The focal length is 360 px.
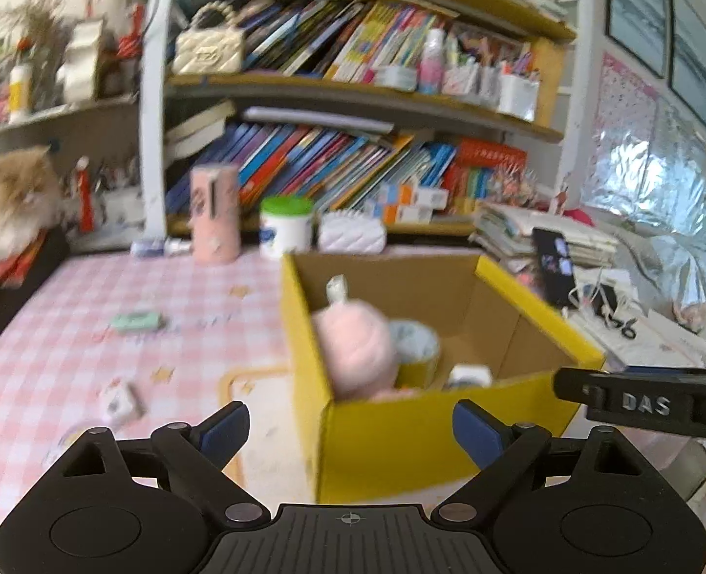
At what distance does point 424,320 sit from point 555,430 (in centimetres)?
21.5

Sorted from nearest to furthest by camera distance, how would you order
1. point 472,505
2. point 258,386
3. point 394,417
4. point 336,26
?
point 472,505 → point 394,417 → point 258,386 → point 336,26

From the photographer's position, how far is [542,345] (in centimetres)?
32.5

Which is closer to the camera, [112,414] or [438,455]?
[438,455]

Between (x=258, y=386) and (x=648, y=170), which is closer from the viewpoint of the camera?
(x=258, y=386)

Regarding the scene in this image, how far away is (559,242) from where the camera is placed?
622mm

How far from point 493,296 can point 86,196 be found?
0.699m

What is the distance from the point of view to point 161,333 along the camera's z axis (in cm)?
40.9

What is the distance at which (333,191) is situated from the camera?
2.572 ft

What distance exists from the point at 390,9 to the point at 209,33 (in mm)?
380

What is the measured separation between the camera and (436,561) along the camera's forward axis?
4.4 centimetres

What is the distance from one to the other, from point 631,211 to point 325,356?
6.016 ft

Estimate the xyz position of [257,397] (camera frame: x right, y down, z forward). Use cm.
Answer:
(-9.4, 10.7, 33.8)

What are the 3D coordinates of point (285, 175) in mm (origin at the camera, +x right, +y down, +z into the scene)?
(-139, -234, 731)

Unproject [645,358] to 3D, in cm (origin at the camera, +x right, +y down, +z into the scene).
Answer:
(48.4, 10.6, 45.2)

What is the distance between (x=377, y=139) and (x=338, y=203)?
0.167 m

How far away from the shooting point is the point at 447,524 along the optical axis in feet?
0.176

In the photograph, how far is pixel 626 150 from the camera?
1.203 m

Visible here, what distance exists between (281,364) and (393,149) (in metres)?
0.570

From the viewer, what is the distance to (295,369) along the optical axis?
1.003 ft

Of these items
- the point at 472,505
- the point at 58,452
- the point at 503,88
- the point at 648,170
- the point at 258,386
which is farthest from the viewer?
the point at 648,170

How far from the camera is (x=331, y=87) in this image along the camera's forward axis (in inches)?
24.89

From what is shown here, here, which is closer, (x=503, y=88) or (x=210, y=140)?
(x=210, y=140)
